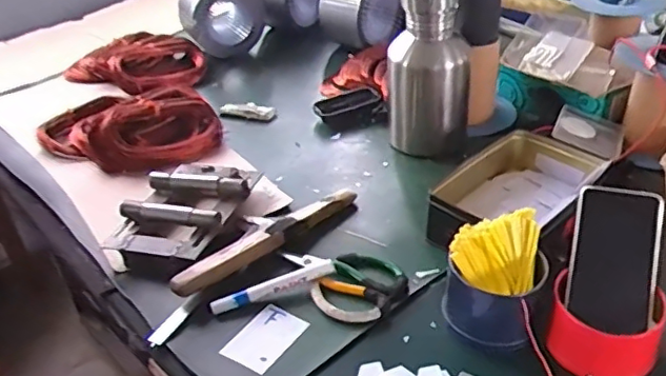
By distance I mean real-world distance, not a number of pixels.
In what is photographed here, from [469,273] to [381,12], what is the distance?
0.722 metres

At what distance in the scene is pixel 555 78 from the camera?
976 mm

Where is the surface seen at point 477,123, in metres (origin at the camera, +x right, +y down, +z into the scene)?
(0.232, -0.103, 0.999)

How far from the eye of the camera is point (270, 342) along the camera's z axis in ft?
2.151

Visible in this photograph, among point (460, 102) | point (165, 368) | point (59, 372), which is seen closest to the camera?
point (165, 368)

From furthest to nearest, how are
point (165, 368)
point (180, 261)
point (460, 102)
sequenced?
point (460, 102) > point (180, 261) > point (165, 368)

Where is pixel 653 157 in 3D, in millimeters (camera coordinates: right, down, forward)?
(438, -42, 845)

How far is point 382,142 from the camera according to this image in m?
0.985

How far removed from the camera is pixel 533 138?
871 mm

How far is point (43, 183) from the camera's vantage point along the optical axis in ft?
3.133

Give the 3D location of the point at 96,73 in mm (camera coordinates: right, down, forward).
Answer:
(-463, -224, 1215)

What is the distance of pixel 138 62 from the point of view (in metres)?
1.216

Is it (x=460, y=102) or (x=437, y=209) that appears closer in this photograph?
(x=437, y=209)

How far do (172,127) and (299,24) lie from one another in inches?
18.10

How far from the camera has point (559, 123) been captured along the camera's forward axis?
90.5cm

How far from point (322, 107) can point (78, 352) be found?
1074mm

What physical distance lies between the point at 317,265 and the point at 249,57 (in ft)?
2.347

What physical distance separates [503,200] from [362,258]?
9.00 inches

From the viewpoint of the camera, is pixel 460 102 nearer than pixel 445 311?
No

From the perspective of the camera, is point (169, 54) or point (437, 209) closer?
point (437, 209)

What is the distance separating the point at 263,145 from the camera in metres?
1.023

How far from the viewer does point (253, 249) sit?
0.744m

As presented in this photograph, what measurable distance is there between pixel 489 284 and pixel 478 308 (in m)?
0.029
